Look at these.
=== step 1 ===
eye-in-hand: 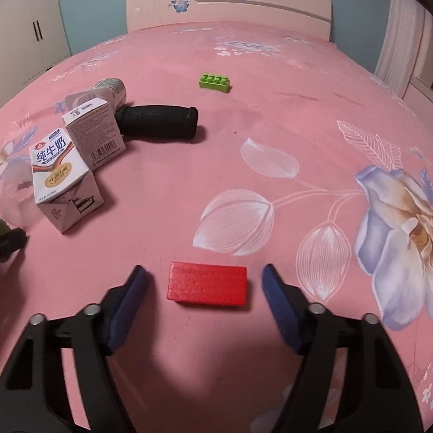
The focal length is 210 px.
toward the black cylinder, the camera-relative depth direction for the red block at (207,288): farther
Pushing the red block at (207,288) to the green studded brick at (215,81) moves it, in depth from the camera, farther
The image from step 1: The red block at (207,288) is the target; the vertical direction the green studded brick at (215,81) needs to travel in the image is down.
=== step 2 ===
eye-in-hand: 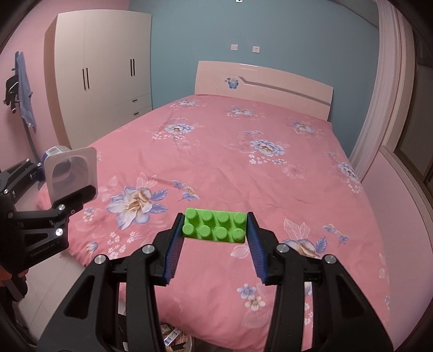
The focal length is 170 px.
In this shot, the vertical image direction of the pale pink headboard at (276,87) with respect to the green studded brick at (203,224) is up.
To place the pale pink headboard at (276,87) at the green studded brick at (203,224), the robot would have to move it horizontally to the left in the image.
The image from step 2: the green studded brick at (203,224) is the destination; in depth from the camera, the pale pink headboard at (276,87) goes closer
